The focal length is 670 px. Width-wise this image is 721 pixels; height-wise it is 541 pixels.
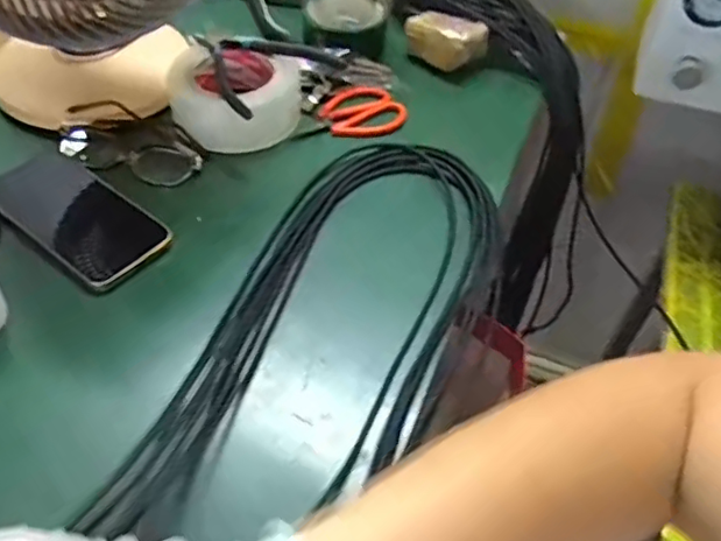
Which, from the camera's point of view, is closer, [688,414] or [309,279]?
[688,414]

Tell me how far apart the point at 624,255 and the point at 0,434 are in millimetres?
1002

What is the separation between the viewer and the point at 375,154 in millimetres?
599

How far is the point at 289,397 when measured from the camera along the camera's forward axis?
44.2 centimetres

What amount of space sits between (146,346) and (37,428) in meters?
0.095

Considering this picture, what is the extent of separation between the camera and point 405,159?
1.962ft

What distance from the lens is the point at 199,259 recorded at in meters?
0.533

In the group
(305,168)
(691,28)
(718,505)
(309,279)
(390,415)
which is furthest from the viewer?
(691,28)

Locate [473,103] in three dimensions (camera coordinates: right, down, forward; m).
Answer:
(0.119, -0.177, 0.719)

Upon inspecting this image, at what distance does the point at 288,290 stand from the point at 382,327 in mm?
75

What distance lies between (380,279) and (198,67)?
0.281 m

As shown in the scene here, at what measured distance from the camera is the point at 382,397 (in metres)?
0.442

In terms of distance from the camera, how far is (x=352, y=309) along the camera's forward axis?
0.492 meters

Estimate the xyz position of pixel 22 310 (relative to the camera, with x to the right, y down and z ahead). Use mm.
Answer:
(-246, 29, 479)

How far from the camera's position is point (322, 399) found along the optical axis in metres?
0.438

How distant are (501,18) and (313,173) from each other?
0.311 m

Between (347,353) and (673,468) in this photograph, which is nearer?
(673,468)

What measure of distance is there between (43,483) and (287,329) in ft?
0.680

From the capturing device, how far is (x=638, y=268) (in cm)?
115.5

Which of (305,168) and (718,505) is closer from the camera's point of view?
(718,505)

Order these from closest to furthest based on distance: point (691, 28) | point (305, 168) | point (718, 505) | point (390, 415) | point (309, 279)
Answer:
point (718, 505)
point (390, 415)
point (309, 279)
point (305, 168)
point (691, 28)

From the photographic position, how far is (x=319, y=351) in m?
0.466

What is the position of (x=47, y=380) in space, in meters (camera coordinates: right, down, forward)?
(-0.230, 0.081, 0.482)
